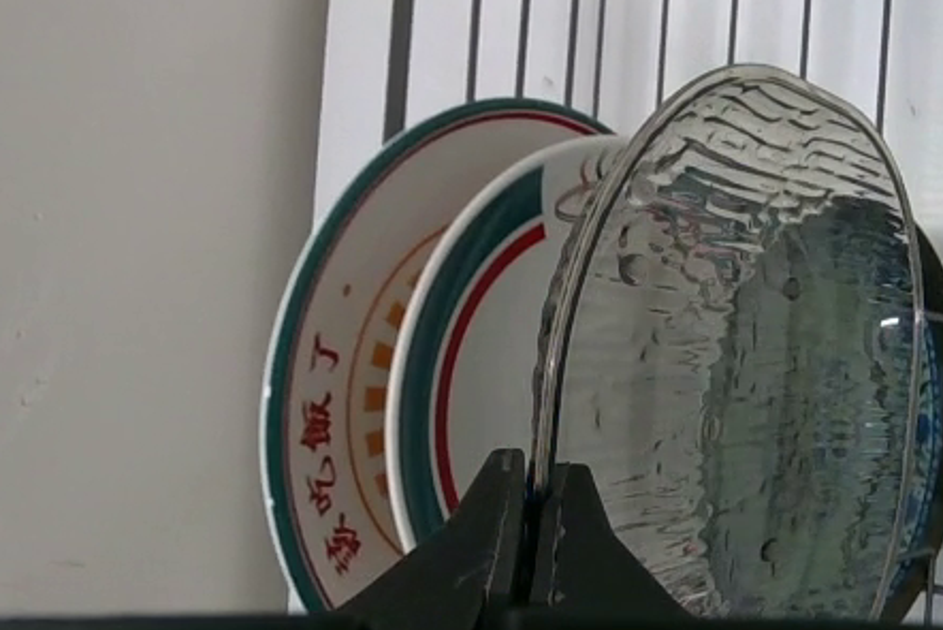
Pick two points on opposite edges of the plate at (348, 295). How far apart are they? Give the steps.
Actual size ≈ 14.2 cm
Edge pixels: (279, 551), (496, 102)
Size in pixels = sqrt((496 - 279)^2 + (551 - 102)^2) = 499 px
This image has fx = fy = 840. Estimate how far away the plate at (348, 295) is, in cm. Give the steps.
Distance = focal length * actual size / size in pixels = 840 * 14.2 / 499 = 23.9 cm
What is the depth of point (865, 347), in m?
0.22
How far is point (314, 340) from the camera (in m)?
0.22
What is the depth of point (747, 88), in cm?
17.3
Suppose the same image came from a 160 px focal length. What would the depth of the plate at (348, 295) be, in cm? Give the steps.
Distance = focal length * actual size / size in pixels = 160 * 14.2 / 499 = 4.6 cm
